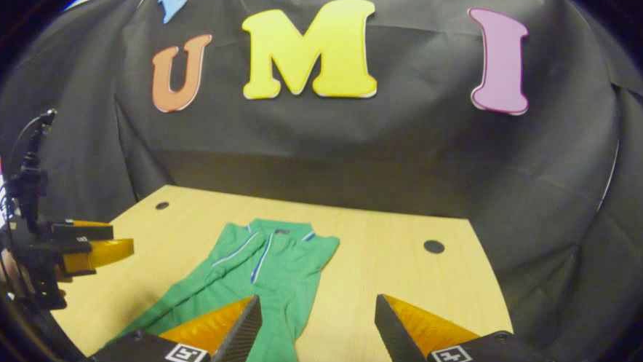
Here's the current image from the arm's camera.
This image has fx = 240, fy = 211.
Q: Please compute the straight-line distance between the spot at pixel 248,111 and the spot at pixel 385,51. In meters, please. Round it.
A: Roughly 0.38 meters in a straight line.
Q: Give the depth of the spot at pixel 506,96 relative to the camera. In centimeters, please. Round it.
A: 36 centimeters or so.
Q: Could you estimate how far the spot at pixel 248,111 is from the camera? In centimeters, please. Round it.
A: It's 57 centimeters away.
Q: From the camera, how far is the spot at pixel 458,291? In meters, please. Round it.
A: It's 0.35 meters away.
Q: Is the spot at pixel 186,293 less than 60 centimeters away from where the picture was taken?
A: yep
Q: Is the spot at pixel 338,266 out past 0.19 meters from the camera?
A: yep
